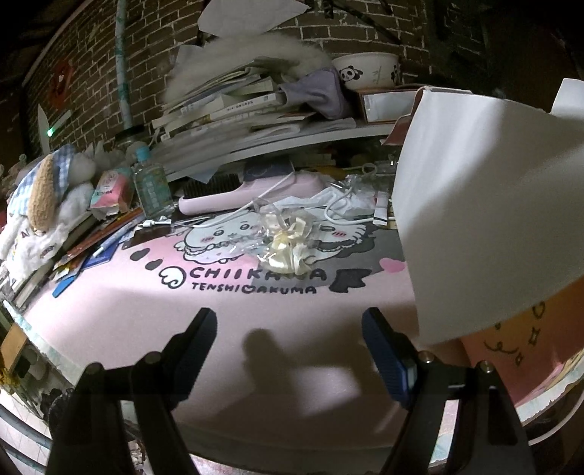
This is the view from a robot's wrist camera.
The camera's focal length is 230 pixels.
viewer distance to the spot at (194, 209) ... 28.9 centimeters
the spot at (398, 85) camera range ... 28.9 centimeters
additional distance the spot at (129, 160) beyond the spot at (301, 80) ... 11.0 centimeters
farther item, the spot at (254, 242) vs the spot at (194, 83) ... The spot at (194, 83)
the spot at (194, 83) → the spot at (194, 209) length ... 30.3 centimeters
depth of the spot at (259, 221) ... 27.0 centimeters
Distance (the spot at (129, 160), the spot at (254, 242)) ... 44.7 centimeters
